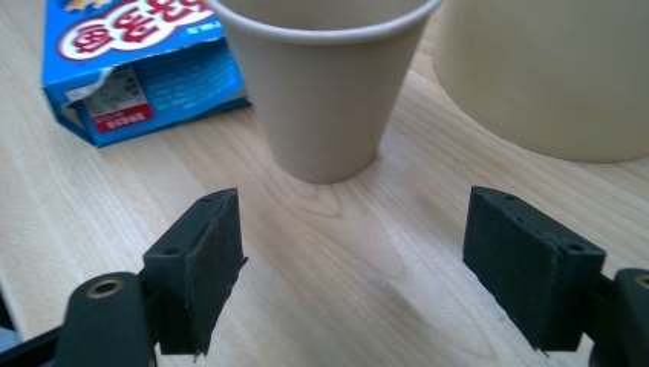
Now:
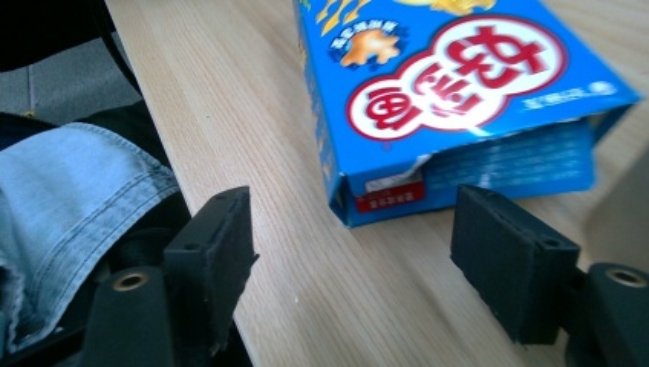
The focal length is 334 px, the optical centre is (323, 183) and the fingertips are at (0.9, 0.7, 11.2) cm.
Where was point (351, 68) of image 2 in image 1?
[72, 12]
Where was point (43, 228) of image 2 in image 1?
out of view
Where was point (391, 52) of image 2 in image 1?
[106, 1]
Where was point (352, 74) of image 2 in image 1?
[72, 16]
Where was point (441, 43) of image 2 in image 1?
out of view
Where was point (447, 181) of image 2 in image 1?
[169, 102]
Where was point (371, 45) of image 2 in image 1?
out of view
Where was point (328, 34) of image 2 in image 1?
out of view
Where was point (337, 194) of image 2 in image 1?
[64, 112]
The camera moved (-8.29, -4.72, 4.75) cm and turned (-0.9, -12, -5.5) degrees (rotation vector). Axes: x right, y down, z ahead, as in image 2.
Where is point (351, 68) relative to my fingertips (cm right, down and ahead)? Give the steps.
Same point in image 1: (72, 12)
Lens distortion: small
With the camera's turn undone = (72, 12) rotated by (0.9, 12, 5.5) degrees = (181, 8)
Shift in x = 181 − 351 = -170 px
Pixels from centre = 181 − 323 = -142 px
Depth = (focal length × move right − pixels from centre × move ahead) ÷ shift = (334 × (-8.29) − (-142) × 4.75) ÷ (-170) = (-2768.86 − (-674.5)) ÷ (-170) = -2094.36 ÷ (-170) = 12.3 cm
Right of the camera = (x − centre x) × depth ÷ focal length = (351 − 323) × 12.3 ÷ 334 = 1.0 cm
Down from the camera = (y − centre y) × depth ÷ focal length = (68 − 183) × 12.3 ÷ 334 = -4.2 cm
From the fingertips = (right, down, depth) − fingertips = (1.0, -4.2, 12.3) − (0.9, 0.7, 11.2) = (0.1, -4.9, 1.1) cm
Between the fingers? no
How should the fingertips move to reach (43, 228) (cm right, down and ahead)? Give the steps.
Same point in image 1: out of view, so can't triangulate
Depth ≈ 18.6 cm
Right of the camera ≈ -15.8 cm
Down from the camera ≈ 2.6 cm
From the fingertips = (right, down, depth) − fingertips = (-15.8, 2.6, 18.6) − (0.9, 0.7, 11.2) = (-16.7, 1.9, 7.4) cm
Between the fingers? no
